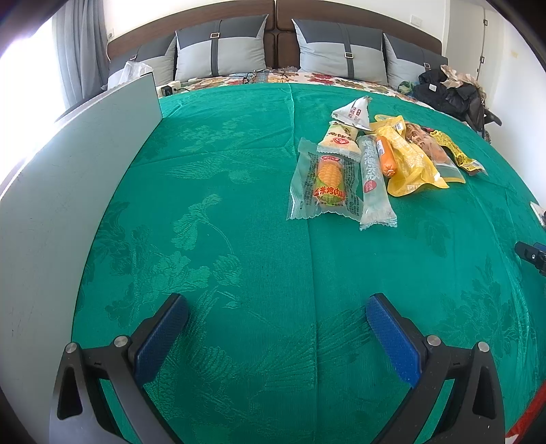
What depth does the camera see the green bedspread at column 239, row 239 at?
Approximately 5 in.
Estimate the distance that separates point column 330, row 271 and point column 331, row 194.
Close to 2 in.
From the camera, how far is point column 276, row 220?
I'd say 6 in.
